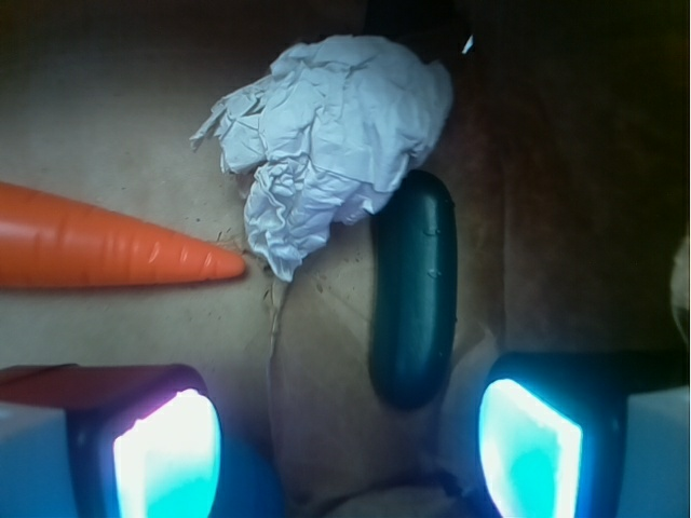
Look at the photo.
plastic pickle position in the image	<412, 289>
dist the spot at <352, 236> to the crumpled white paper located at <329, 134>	52 mm.
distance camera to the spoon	Not in the image.
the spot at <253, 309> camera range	108 mm.
